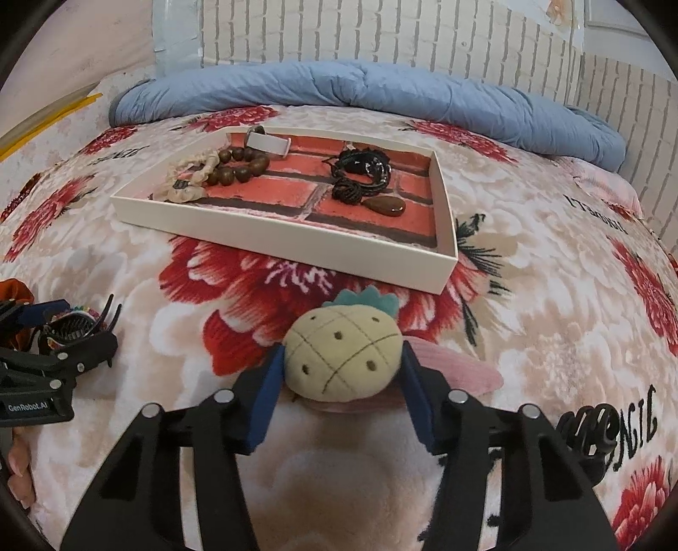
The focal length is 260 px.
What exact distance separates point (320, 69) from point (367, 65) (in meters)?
0.16

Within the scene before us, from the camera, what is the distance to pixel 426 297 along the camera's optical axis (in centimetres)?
18.1

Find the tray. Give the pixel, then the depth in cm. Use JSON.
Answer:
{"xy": [276, 242], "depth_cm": 17.6}

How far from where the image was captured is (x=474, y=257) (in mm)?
214

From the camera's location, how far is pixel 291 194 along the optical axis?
252 millimetres

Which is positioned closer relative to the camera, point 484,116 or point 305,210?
point 305,210

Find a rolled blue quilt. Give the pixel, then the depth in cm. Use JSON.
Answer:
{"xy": [360, 89], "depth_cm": 57.8}

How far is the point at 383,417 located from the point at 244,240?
0.493ft

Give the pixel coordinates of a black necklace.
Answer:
(360, 170)

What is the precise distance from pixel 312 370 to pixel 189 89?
0.94m

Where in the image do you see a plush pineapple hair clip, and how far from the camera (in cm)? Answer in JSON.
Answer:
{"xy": [343, 356], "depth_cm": 10.3}

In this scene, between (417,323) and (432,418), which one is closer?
(432,418)

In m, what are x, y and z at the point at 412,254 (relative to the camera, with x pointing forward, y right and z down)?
(0.155, 0.044, -0.014)

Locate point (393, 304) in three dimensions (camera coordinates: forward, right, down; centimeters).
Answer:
(13.7, 2.9, 1.4)

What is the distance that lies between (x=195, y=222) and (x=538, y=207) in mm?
429

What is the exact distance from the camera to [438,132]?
1.723 feet

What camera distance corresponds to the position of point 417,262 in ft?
0.52

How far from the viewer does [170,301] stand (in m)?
0.16

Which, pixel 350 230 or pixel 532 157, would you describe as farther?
pixel 532 157

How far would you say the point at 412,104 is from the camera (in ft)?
1.91

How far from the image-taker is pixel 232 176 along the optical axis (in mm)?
255
